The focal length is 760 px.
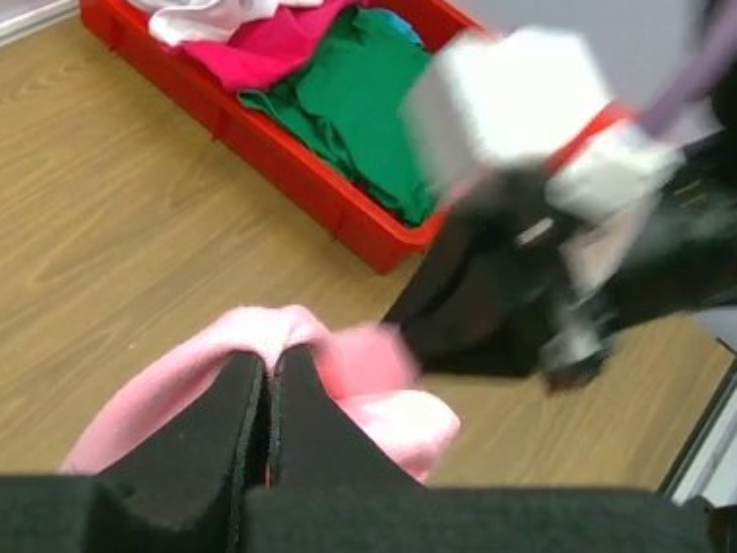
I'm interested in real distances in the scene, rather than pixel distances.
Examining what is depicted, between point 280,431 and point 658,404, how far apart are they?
669mm

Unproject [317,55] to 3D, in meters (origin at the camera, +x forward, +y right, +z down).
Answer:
(0.699, -0.048, -0.206)

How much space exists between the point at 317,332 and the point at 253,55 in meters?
0.531

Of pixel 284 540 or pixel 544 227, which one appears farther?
pixel 544 227

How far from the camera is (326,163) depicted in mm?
655

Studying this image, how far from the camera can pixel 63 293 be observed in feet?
1.900

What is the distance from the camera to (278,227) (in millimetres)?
675

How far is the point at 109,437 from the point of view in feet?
0.535

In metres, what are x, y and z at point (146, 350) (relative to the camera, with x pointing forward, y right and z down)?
(0.576, -0.172, 0.057)

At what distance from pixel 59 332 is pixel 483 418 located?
345mm

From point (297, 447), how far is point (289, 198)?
0.615 meters

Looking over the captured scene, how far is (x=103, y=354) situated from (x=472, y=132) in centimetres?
44.1

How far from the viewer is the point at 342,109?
2.204ft

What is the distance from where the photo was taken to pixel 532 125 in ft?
0.620

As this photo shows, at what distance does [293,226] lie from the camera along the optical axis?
26.82 inches

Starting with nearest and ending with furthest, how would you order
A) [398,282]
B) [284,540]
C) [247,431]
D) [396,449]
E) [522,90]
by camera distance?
[284,540], [247,431], [396,449], [522,90], [398,282]

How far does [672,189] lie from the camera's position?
0.252m

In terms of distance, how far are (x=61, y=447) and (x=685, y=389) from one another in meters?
0.542

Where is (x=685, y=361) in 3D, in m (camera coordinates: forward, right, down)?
(0.736, 0.295, 0.079)

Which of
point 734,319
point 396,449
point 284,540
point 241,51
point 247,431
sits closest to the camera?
point 284,540

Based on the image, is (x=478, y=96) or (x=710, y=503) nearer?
(x=478, y=96)

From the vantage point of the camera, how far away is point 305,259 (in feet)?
2.184

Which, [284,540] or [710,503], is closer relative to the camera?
[284,540]
